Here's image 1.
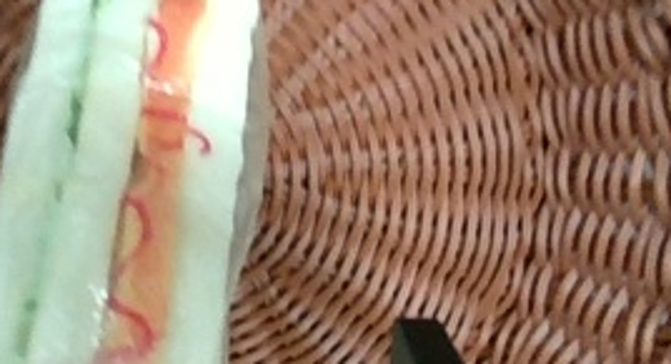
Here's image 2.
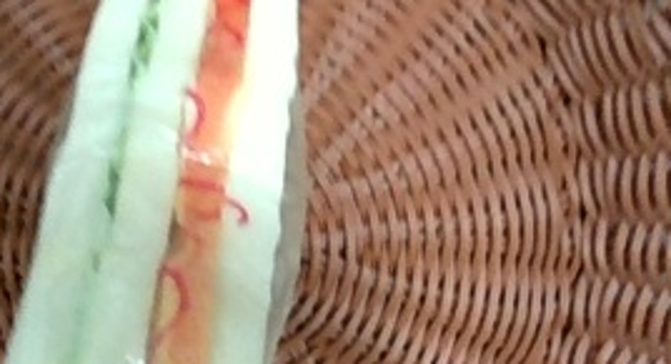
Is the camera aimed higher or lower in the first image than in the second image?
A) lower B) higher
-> A)
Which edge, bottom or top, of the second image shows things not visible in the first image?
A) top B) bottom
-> A)
